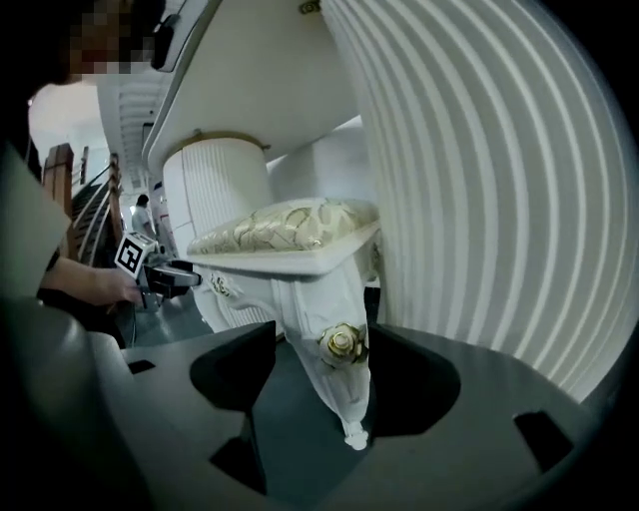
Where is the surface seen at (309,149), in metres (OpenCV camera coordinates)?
(-0.047, -0.433, 0.554)

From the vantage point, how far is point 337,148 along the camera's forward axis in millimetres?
496

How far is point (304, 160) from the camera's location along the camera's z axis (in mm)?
582

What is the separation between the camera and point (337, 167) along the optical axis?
522mm

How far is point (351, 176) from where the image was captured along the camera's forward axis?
19.98 inches

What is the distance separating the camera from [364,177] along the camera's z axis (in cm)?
48.6

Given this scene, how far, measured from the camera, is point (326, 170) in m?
0.55

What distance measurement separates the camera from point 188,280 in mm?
216

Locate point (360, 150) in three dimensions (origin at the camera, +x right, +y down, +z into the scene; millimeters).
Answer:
(142, -360, 458)

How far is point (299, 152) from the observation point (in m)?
0.58

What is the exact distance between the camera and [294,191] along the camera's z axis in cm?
65.1

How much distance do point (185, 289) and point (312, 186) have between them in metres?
0.56

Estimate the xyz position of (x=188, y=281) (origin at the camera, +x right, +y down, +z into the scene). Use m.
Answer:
(-0.237, 0.052, 0.217)
